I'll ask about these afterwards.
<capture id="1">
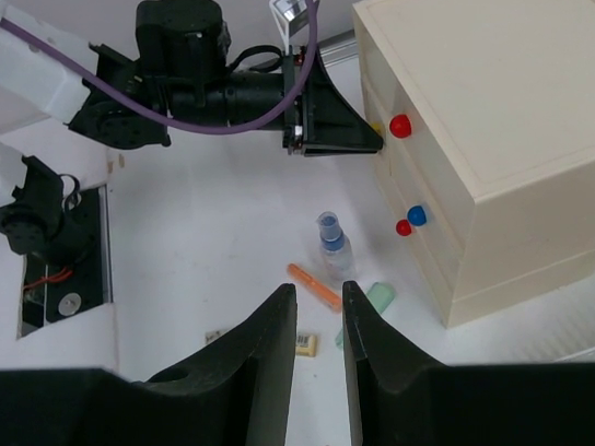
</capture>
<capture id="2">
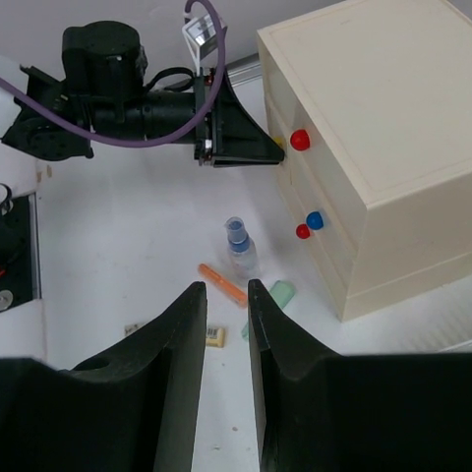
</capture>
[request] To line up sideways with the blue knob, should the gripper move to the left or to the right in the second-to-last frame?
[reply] right
